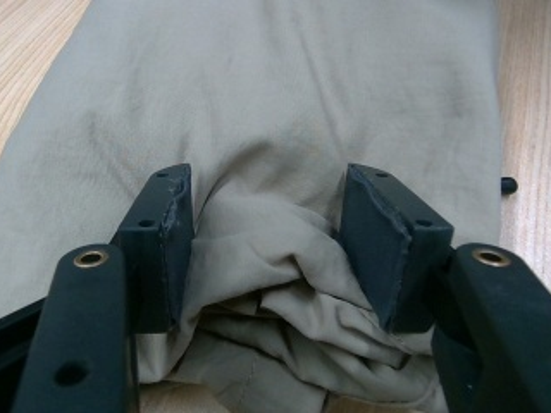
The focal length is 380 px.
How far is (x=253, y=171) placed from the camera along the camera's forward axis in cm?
11.5

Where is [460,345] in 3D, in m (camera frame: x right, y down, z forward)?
(0.031, 0.023, 0.064)

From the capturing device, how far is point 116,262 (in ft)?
0.218

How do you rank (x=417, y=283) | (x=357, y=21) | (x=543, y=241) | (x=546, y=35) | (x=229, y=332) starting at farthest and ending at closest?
(x=546, y=35) > (x=357, y=21) > (x=543, y=241) > (x=229, y=332) > (x=417, y=283)

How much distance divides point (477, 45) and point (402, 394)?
0.402ft

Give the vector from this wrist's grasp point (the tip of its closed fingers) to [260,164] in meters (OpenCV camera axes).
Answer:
(-0.005, -0.015, 0.004)

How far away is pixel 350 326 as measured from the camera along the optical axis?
3.61 inches

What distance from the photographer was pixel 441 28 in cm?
14.0

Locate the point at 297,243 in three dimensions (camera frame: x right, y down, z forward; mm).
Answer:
(5, 10, 98)

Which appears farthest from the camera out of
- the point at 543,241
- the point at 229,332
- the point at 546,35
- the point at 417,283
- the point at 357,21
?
the point at 546,35

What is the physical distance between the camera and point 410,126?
124mm

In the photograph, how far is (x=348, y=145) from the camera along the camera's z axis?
12.1 cm

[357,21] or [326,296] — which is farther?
[357,21]

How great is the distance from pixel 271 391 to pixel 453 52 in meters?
0.127

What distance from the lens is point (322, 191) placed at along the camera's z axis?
113 millimetres

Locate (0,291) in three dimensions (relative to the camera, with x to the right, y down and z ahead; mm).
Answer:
(-83, 26, 106)

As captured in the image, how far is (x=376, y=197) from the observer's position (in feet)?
0.286

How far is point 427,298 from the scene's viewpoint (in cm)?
7.4

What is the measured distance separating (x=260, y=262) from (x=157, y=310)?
30mm

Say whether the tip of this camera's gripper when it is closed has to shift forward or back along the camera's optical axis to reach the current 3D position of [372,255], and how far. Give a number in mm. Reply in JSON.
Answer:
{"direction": "back", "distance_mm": 25}

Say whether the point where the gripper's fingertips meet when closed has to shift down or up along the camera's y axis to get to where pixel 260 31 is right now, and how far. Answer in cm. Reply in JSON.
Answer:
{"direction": "up", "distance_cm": 7.4}

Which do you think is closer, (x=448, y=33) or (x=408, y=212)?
(x=408, y=212)

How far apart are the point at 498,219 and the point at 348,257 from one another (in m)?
0.053

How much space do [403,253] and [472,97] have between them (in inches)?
3.32

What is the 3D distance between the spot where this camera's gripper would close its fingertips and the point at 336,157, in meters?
0.026

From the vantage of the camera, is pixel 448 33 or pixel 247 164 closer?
pixel 247 164

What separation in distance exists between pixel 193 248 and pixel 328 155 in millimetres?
51
